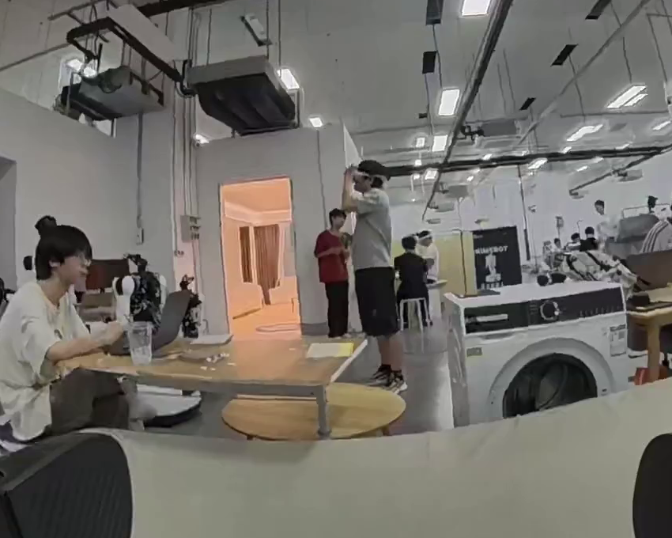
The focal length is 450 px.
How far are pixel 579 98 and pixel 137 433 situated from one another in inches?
370.30

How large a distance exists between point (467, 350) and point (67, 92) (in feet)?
19.30

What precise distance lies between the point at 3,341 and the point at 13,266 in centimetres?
342.7

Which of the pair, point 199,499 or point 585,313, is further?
point 585,313

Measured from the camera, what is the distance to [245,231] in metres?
6.84

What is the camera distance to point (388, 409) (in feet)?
6.00

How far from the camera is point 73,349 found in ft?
4.57

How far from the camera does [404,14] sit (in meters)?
6.74

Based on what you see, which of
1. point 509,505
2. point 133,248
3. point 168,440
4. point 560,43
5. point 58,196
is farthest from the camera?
point 560,43

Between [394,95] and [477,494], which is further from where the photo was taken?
[394,95]

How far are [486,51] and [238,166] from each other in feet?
12.91

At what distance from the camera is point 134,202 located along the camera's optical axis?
6.06 meters

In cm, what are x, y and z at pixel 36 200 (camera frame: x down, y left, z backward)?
(-66.9, 339.7, -437.2)

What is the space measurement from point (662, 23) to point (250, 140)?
6.78m

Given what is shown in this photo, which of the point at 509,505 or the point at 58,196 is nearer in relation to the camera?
the point at 509,505

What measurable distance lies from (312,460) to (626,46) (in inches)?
328.33

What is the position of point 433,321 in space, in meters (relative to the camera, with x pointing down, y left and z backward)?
(0.803, -1.447, -6.625)

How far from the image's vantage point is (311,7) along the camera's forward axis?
6432mm

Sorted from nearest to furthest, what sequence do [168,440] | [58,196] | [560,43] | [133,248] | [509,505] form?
[509,505] → [168,440] → [58,196] → [133,248] → [560,43]

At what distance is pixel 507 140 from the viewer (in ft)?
27.60

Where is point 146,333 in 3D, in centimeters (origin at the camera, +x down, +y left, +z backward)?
(21.3, 60.1, -135.9)

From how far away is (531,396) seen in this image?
55.92 inches

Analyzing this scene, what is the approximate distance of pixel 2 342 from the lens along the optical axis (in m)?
1.42
